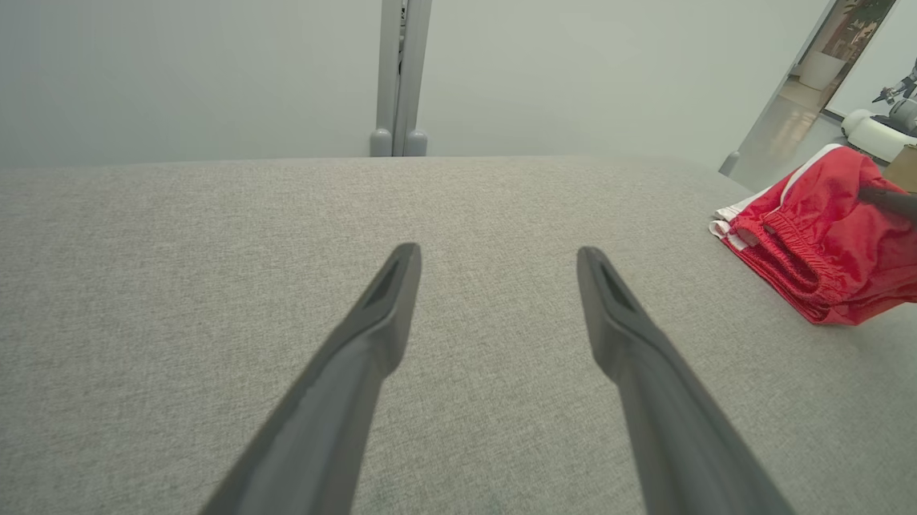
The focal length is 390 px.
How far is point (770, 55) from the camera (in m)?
0.966
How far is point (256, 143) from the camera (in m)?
0.646
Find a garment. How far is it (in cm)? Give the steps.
Location: (833, 243)
Edges: (783, 178), (884, 311)
Span in pixels = √((884 − 783)² + (311 − 178)²) = 167 px
Physical span ≈ 14.7 cm
Distance from the camera = focal length × physical span / span in pixels = 390 × 14.7 / 167 = 34.3 cm
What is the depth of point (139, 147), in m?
0.577
